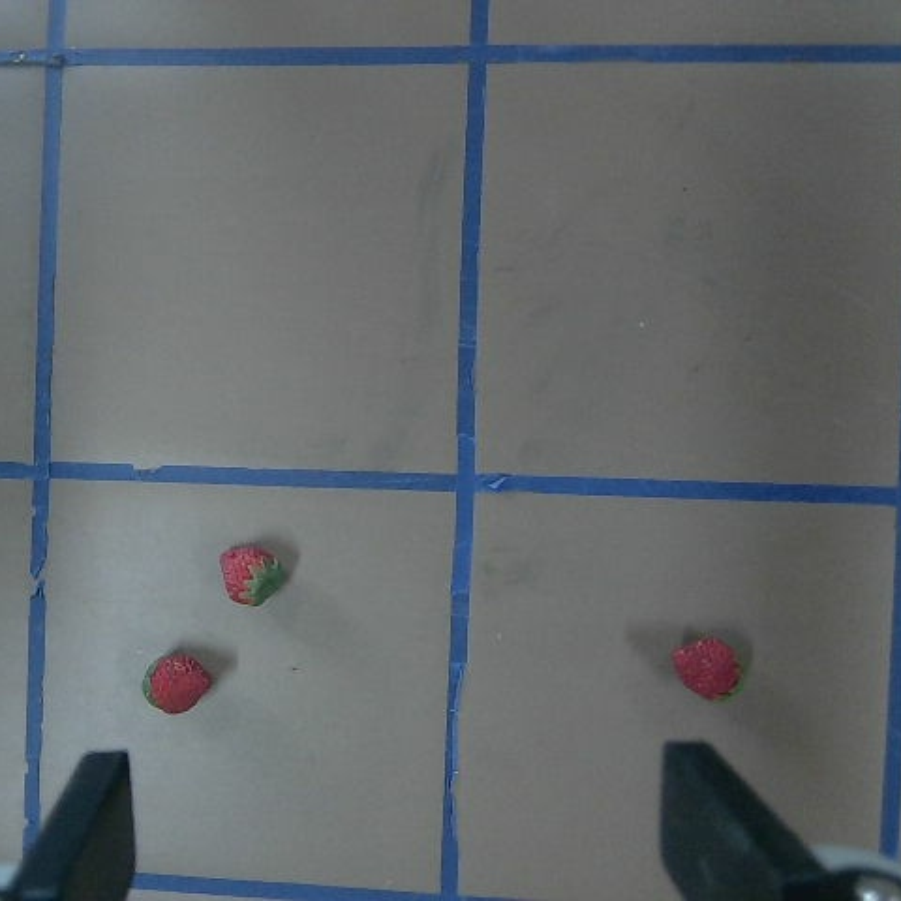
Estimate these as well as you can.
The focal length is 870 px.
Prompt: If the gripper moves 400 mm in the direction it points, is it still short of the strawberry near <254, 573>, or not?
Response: no

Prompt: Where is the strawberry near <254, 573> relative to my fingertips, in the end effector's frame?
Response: Shift 54 mm to the left, 39 mm down and 305 mm forward.

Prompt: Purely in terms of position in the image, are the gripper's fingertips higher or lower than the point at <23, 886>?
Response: In the image, the gripper's fingertips appear higher than the point at <23, 886>.

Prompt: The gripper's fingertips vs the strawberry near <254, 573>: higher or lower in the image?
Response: The gripper's fingertips are lower in the image.

